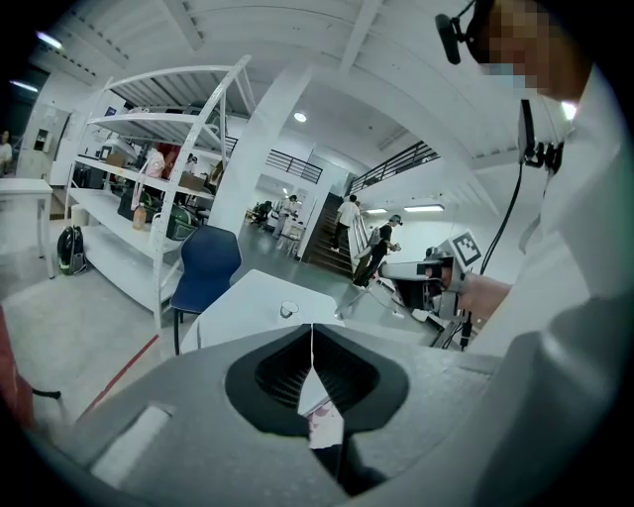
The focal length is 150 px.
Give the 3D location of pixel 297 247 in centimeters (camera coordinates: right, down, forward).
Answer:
(-42.5, -14.7, 346.3)

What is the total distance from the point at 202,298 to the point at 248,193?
92.7 centimetres

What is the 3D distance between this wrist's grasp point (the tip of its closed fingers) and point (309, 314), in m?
0.707

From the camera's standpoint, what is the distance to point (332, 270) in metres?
3.650

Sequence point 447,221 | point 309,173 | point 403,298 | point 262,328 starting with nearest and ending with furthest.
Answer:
point 403,298 → point 262,328 → point 447,221 → point 309,173

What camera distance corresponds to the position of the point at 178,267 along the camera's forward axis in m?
0.893

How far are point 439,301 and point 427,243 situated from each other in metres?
3.826

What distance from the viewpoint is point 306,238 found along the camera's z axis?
3254 mm

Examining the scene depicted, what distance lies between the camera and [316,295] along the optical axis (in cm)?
102.5

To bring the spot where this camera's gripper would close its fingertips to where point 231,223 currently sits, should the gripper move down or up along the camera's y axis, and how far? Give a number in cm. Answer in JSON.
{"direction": "up", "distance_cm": 31.2}

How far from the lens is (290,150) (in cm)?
557.1

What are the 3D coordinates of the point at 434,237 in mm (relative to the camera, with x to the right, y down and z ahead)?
(2784, -381, 2967)

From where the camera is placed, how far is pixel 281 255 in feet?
10.909

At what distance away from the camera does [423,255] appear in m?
3.133

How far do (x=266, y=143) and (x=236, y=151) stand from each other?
28.1 centimetres

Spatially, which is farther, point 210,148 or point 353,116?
point 353,116

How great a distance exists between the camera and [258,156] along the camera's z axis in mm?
1095

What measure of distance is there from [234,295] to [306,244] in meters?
2.636

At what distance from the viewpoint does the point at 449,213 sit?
2.683 meters

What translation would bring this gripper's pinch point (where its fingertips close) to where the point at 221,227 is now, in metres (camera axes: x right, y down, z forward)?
(-0.790, -0.270, 1.000)

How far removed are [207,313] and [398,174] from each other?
396.0cm

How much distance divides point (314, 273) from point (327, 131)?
5858mm

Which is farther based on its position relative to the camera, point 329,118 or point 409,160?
point 329,118

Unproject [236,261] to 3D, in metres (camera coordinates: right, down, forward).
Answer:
(-0.614, 0.066, 1.073)

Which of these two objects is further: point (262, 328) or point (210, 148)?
point (210, 148)

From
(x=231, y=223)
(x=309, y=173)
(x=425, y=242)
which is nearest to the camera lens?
(x=231, y=223)

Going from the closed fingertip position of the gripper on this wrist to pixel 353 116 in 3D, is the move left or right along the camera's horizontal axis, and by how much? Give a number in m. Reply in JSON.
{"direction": "right", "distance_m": 1.371}
